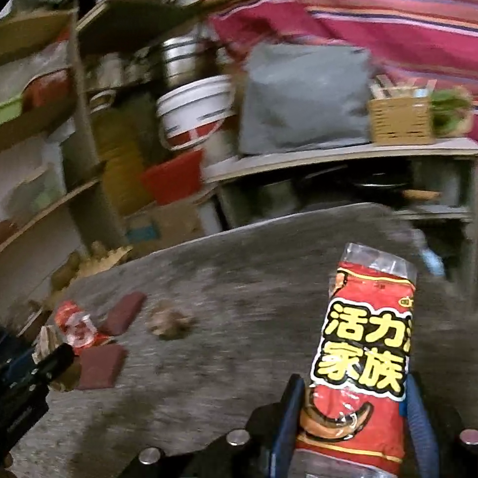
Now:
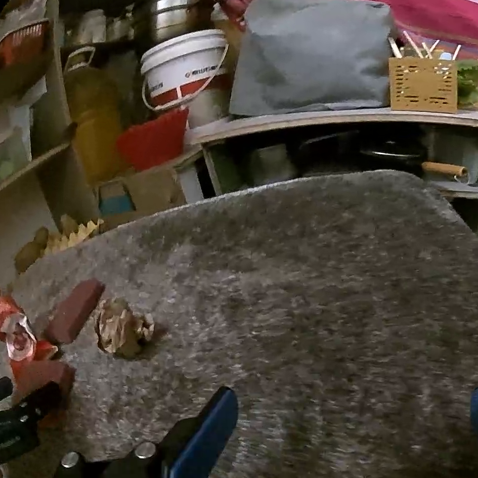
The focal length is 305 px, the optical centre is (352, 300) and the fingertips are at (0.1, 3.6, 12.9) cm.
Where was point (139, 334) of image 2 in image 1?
[178, 322]
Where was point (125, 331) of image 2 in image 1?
[169, 319]
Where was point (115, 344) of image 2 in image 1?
[162, 329]
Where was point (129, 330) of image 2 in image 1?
[171, 319]
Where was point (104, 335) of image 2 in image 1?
[153, 323]
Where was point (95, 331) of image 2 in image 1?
[148, 320]
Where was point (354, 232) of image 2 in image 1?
[326, 254]
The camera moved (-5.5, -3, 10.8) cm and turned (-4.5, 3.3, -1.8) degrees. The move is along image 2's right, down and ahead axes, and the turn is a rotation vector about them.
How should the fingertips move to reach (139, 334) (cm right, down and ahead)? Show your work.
Match in image 1: (178, 322)
Lens distortion: too large to triangulate
Depth by eye ≈ 17.9 cm
Right of the camera ≈ -15.3 cm
Down from the camera ≈ 2.4 cm
From the fingertips = (right, down, depth) - fingertips = (-15.3, 2.4, 17.9) - (0.1, 3.6, 12.9) = (-15.4, -1.2, 5.0) cm
If I closed now, would that point be between the fingertips? no
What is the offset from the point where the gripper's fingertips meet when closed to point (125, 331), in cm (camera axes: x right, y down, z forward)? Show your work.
Match in image 1: (169, 319)
Lens distortion: too large to triangulate
Depth by eye ≈ 16.9 cm
Right of the camera ≈ -15.8 cm
Down from the camera ≈ 2.1 cm
From the fingertips = (right, down, depth) - fingertips = (-15.8, 2.1, 16.9) - (0.1, 3.6, 12.9) = (-15.9, -1.5, 4.0) cm
If I closed now, would that point be between the fingertips? no
